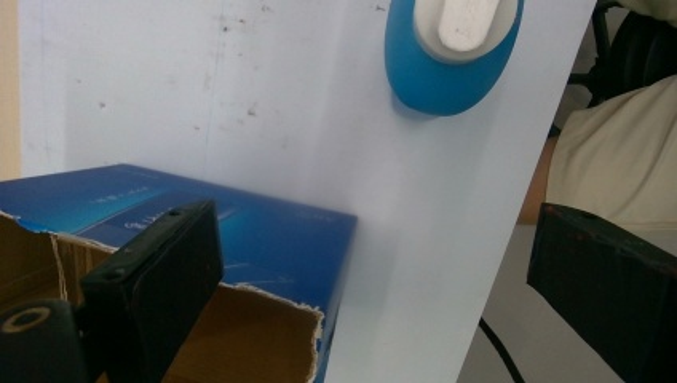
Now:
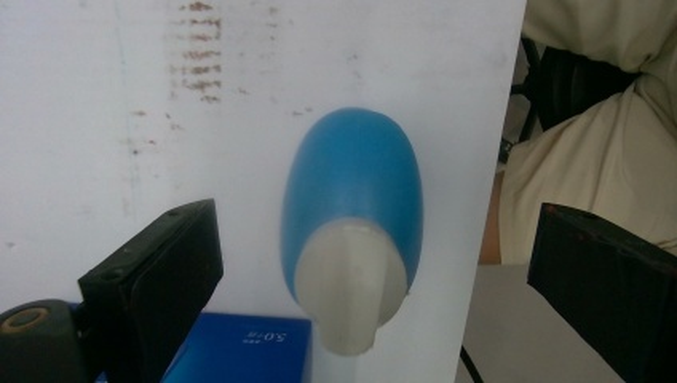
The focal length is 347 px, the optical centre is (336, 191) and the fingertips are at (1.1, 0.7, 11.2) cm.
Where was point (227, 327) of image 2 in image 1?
[278, 206]
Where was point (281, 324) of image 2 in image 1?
[331, 213]
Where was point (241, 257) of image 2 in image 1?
[304, 143]
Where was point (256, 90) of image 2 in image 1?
out of view
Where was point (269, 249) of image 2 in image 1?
[329, 141]
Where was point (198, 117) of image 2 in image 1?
[288, 2]
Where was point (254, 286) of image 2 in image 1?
[311, 175]
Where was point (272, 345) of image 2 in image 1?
[320, 223]
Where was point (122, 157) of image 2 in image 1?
[212, 32]
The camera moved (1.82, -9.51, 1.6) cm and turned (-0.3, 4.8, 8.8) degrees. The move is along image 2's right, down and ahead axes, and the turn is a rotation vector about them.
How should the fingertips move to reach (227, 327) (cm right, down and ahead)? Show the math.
Match in image 1: (278, 206)
Lens distortion: small
Corrected for the turn = (278, 206) rotated by (0.3, -4.8, -8.8) degrees = (251, 216)
Parallax in y = 216 - 327 = -111 px
Pixels from centre = 216 - 191 = 25 px
Depth = (focal length * move down - pixels from centre * move ahead) / parallax = (347 * (-9.51) - 25 * 1.6) / (-111) = (-3299.97 - 40) / (-111) = -3339.97 / (-111) = 30.1 cm
Right of the camera: about -9.6 cm
Down from the camera: about 11.9 cm
From the fingertips = (right, down, depth) - fingertips = (-9.6, 11.9, 30.1) - (1.1, 0.7, 11.2) = (-10.7, 11.2, 18.9) cm
Would the fingertips close on that exact spot? no
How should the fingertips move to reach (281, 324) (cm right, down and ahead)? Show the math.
Match in image 1: (331, 213)
Lens distortion: small
Corrected for the turn = (331, 213) rotated by (0.3, -4.8, -8.8) degrees = (305, 214)
Parallax in y = 214 - 324 = -110 px
Pixels from centre = 214 - 191 = 23 px
Depth = (focal length * move down - pixels from centre * move ahead) / parallax = (347 * (-9.51) - 23 * 1.6) / (-110) = (-3299.97 - 36.8) / (-110) = -3336.77 / (-110) = 30.3 cm
Right of the camera = (x - centre x) * depth / focal length = (281 - 336) * 30.3 / 347 = -4.8 cm
Down from the camera = (y - centre y) * depth / focal length = (324 - 191) * 30.3 / 347 = 11.6 cm
From the fingertips = (right, down, depth) - fingertips = (-4.8, 11.6, 30.3) - (1.1, 0.7, 11.2) = (-5.9, 10.9, 19.1) cm
Would the fingertips close on that exact spot? no
